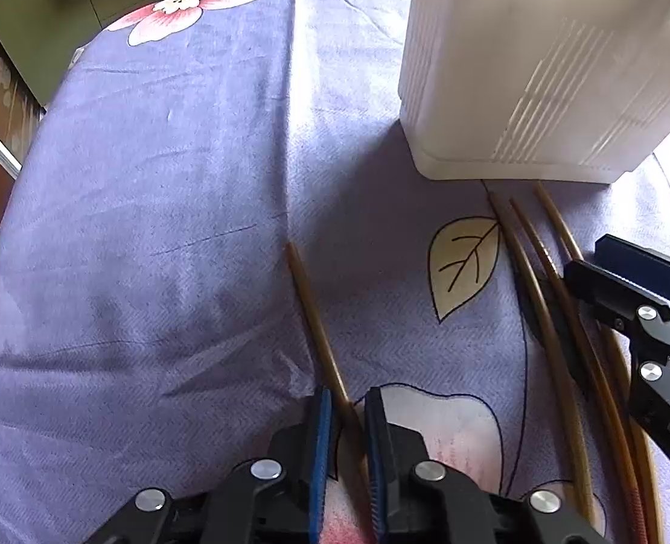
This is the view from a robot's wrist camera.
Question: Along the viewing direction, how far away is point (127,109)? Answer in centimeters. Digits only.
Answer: 19.1

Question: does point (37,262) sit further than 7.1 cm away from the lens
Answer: Yes.

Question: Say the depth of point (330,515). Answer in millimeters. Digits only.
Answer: 107

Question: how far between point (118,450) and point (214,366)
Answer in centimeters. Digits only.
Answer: 5.5

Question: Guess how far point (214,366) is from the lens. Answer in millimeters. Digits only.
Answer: 128

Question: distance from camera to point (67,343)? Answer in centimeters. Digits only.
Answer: 13.1

